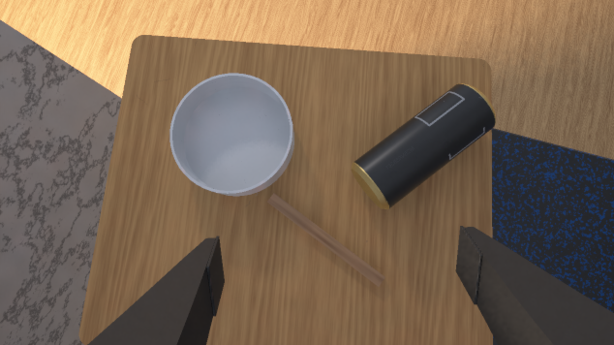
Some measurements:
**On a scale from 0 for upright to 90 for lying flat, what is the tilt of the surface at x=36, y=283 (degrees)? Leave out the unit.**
0

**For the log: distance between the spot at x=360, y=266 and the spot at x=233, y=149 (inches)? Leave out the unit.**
7

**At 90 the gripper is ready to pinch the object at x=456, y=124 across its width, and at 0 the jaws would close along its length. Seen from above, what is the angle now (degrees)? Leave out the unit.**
34

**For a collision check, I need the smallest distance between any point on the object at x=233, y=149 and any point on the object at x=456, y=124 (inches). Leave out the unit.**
2

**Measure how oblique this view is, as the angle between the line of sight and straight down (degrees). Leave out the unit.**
7

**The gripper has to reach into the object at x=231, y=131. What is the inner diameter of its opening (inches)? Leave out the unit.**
4

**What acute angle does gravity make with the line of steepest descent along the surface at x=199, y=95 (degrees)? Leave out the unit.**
1

